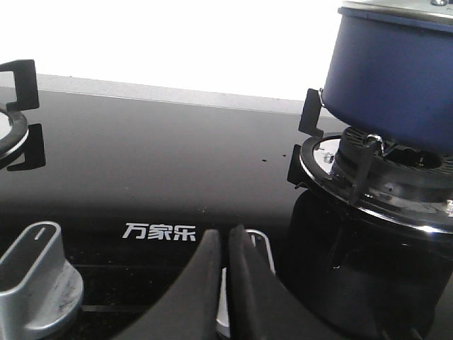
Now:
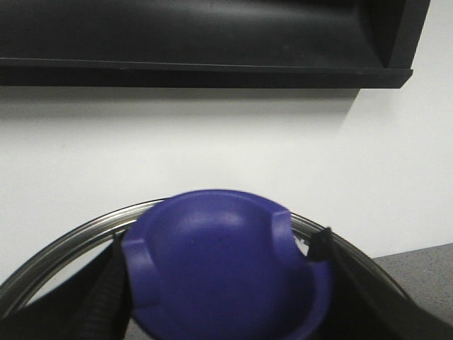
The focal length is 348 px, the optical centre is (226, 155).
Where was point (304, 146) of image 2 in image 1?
out of view
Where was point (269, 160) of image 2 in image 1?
out of view
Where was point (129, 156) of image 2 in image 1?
out of view
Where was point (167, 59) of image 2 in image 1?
out of view
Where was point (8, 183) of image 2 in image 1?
out of view
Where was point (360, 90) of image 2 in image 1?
out of view
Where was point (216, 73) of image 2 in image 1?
out of view
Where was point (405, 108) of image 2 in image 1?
out of view
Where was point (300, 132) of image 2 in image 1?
out of view
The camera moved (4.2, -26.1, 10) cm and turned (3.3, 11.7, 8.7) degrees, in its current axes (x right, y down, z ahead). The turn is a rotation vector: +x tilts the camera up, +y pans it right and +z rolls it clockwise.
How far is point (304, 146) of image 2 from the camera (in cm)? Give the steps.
Same point in image 1: out of view, so can't triangulate
Depth by eye ≈ 46.3 cm
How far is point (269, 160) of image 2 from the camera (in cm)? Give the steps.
Same point in image 1: out of view, so can't triangulate
Depth by eye ≈ 45.4 cm
